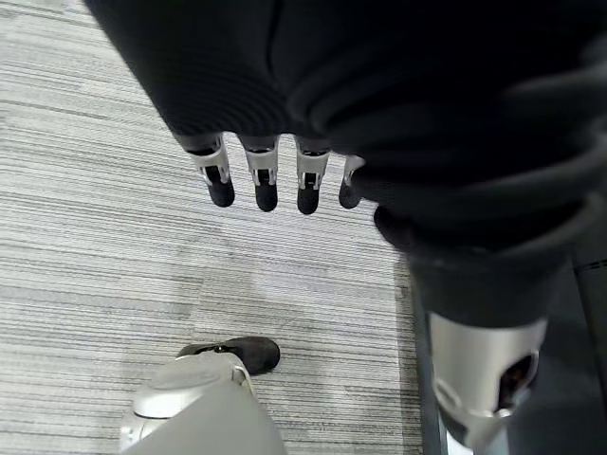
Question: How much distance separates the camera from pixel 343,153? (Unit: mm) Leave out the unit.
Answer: 65

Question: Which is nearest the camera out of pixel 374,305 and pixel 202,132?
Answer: pixel 202,132

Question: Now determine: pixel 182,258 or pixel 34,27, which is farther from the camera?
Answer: pixel 34,27

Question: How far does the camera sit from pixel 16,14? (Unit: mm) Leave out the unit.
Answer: 667

